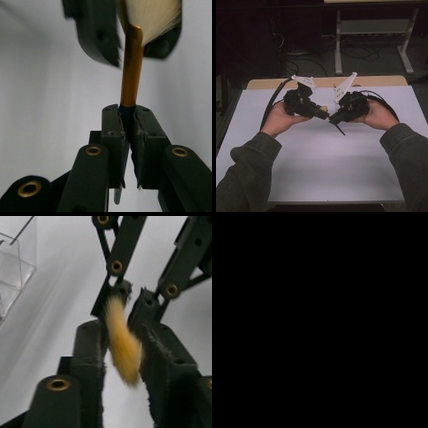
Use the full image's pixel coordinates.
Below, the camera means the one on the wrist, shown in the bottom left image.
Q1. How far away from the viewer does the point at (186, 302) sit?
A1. In this image, the depth of the point at (186, 302) is roughly 35.8 centimeters.

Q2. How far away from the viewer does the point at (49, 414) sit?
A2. In this image, the depth of the point at (49, 414) is roughly 6.0 centimeters.

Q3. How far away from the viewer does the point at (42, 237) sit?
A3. In this image, the depth of the point at (42, 237) is roughly 36.1 centimeters.

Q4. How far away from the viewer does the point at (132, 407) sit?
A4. In this image, the depth of the point at (132, 407) is roughly 27.5 centimeters.

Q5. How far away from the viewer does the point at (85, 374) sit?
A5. In this image, the depth of the point at (85, 374) is roughly 7.7 centimeters.

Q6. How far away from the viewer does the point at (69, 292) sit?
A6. In this image, the depth of the point at (69, 292) is roughly 32.7 centimeters.

